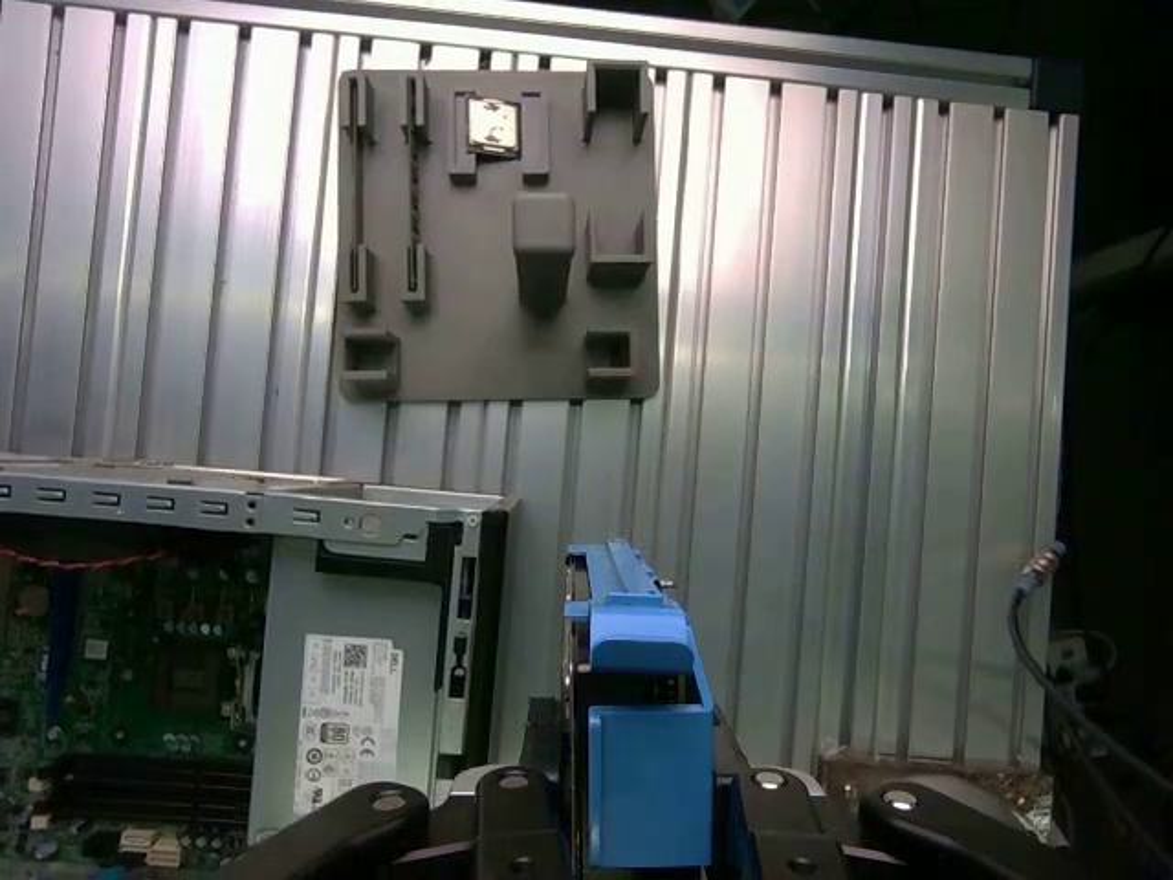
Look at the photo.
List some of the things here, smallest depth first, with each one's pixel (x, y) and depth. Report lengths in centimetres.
green motherboard: [129, 686]; 44.2 cm
silver CPU chip: [493, 129]; 46.7 cm
gray plastic fixture plate: [497, 230]; 47.4 cm

